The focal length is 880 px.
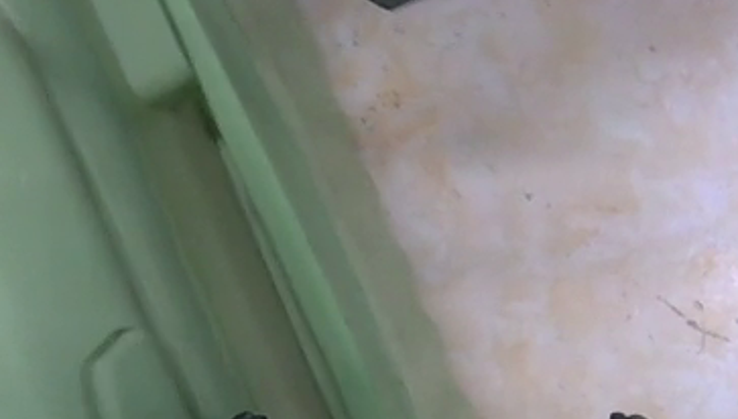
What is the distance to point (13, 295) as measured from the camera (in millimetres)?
135

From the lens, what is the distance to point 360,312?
19.1 centimetres

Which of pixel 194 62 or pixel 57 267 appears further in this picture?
pixel 194 62

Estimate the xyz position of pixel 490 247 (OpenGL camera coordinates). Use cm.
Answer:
(5.0, -1.6, -35.3)

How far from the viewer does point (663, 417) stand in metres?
0.34

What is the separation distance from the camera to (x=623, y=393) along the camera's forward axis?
0.34 meters

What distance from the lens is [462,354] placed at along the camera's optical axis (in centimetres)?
35.8

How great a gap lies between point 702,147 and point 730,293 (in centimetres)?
5.7

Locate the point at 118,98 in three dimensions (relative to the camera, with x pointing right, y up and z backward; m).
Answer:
(-0.048, 0.021, -0.176)

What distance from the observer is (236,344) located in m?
0.18

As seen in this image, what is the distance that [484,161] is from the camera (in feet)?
1.16

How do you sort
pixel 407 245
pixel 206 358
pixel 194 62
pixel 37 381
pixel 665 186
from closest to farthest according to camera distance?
pixel 37 381 < pixel 206 358 < pixel 194 62 < pixel 665 186 < pixel 407 245

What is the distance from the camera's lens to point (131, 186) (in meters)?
0.16

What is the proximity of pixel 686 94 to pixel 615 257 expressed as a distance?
0.07 m

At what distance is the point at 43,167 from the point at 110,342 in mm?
29

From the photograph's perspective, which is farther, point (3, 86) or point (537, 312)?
point (537, 312)

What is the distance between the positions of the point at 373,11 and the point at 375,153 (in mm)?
56

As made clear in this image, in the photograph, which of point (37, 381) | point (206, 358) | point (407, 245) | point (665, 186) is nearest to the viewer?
point (37, 381)

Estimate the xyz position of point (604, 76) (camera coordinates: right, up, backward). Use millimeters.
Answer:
(90, 50, -337)

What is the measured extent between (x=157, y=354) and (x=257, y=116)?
0.06 meters

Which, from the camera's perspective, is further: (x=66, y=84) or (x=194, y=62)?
(x=194, y=62)

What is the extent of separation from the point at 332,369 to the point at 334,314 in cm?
1.3

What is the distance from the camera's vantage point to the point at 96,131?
0.16 metres
